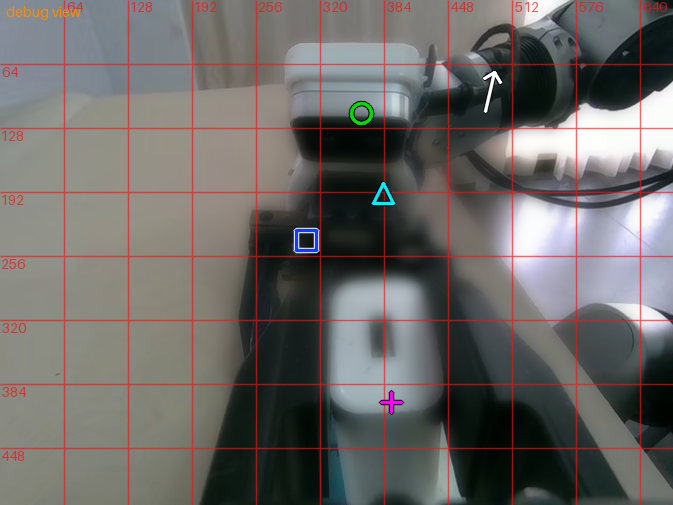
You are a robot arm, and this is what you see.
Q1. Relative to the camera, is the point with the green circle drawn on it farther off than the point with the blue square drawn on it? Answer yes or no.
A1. no

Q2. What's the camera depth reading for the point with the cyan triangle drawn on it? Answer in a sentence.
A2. The distance between the lens and the point with the cyan triangle drawn on it is 7.1 inches.

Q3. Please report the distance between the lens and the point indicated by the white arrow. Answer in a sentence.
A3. Relative to the camera, the point indicated by the white arrow sits at a depth of 10.4 inches.

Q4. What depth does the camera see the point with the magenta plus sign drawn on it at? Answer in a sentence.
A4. From the viewpoint of this photo, the point with the magenta plus sign drawn on it is 2.8 inches away.

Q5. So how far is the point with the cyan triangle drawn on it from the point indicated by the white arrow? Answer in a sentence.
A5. The real-world distance between the point with the cyan triangle drawn on it and the point indicated by the white arrow is approximately 5.9 inches.

